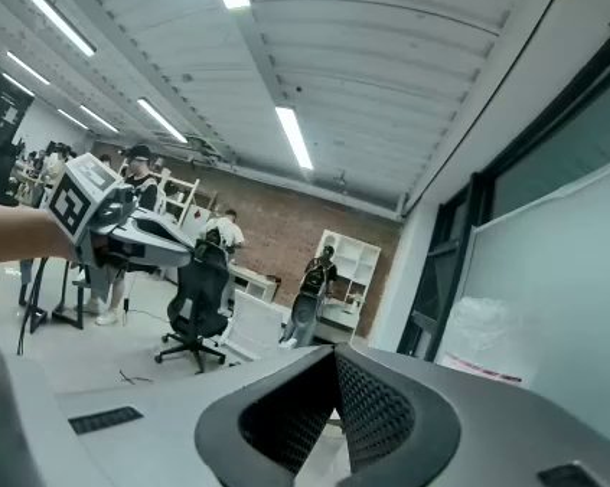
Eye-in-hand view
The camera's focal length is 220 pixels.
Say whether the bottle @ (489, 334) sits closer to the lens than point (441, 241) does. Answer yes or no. Yes.
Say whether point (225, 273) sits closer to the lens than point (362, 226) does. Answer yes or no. Yes.
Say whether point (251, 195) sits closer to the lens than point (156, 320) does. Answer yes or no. No.
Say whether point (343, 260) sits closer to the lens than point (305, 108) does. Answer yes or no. No.
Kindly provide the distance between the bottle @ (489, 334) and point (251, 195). 4.57 m.
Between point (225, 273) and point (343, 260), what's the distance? 2.28 m.
